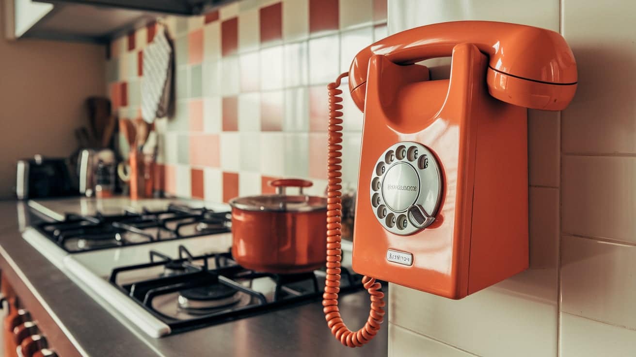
### From where this photo was taken, how far away is the surface at (x=379, y=144) (metres)?
approx. 0.911 meters

### Tell me how far it is between the surface at (x=382, y=128) and the gas stove at (x=170, y=267). Use metres.
approx. 0.706 meters

### Is the gas stove less than 0.62 meters away from where the picture was taken? Return a boolean.
false

### which one is more distant the surface at (x=267, y=226) or the surface at (x=382, y=128)
the surface at (x=267, y=226)

### Camera-to-surface at (x=580, y=56) range (metres)?
approx. 0.858 meters

